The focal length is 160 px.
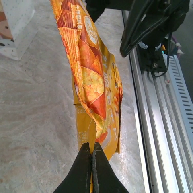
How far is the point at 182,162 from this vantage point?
0.304 m

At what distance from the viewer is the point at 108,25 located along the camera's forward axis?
472 millimetres

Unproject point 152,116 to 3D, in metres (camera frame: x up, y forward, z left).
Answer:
(-0.042, 0.340, -0.119)

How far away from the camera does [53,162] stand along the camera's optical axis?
25.4 centimetres

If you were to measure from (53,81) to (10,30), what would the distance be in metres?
0.120

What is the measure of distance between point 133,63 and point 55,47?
0.659 feet

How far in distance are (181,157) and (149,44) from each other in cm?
28.0

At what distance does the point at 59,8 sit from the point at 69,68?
0.272m

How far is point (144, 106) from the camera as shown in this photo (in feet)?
1.136

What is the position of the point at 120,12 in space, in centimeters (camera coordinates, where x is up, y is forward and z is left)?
(27.4, 51.9, -7.9)

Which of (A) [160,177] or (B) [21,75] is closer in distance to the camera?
(A) [160,177]

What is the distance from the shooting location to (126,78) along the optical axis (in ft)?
1.241

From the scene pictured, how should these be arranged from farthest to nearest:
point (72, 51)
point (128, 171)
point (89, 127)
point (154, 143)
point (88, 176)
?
point (154, 143) > point (128, 171) > point (89, 127) > point (72, 51) > point (88, 176)

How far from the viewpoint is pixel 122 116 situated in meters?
0.325

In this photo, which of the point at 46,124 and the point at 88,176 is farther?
the point at 46,124

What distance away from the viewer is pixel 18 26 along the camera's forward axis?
29.5 cm

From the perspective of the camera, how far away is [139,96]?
1.188 feet
